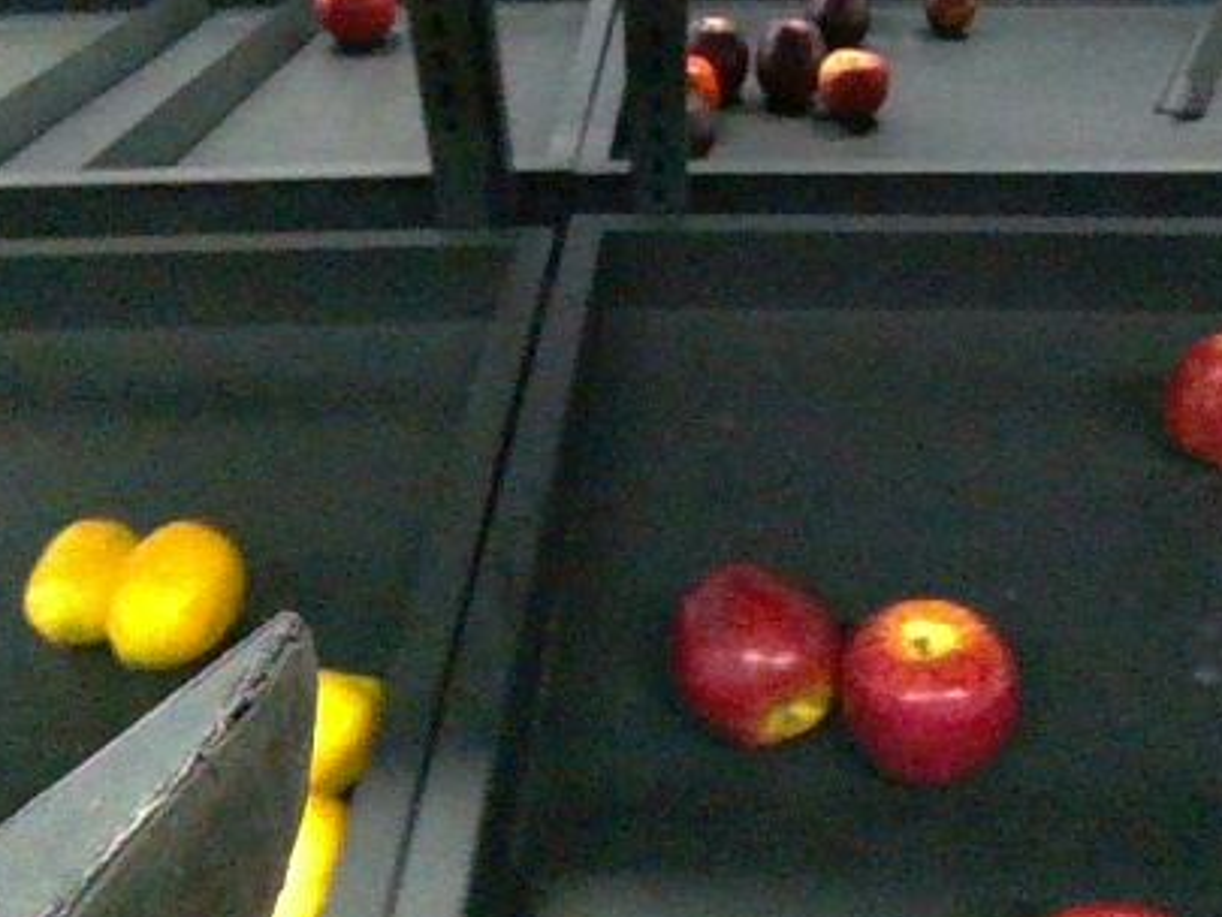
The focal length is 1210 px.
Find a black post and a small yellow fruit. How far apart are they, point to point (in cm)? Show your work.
Black post: at (457, 88), depth ≈ 85.8 cm
Small yellow fruit: at (182, 580), depth ≈ 63.8 cm
Difference across the image ≈ 33.4 cm
Depth difference = 85.8 - 63.8 = 22.0 cm
Straight-line distance = √(difference across the image² + depth difference²) = √(33.4² + 22.0²) = 40.0 cm
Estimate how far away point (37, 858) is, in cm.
7.1
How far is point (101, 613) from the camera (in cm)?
65.7
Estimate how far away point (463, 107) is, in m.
0.864
